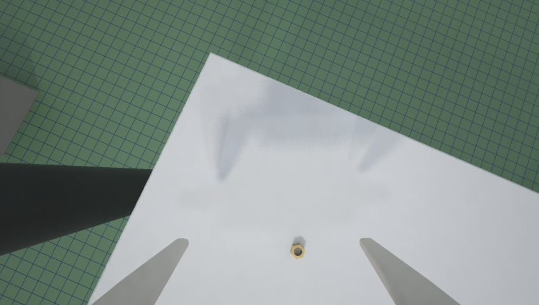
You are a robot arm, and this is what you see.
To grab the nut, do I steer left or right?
Confirmed: right.
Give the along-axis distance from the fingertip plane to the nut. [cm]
3.3 centimeters more.
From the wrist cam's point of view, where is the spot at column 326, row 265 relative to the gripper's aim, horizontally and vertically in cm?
Move 4.2 centimeters right and 4.3 centimeters down to align with the spot at column 326, row 265.
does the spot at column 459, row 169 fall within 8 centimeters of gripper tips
No
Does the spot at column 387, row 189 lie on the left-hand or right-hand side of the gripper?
Right!
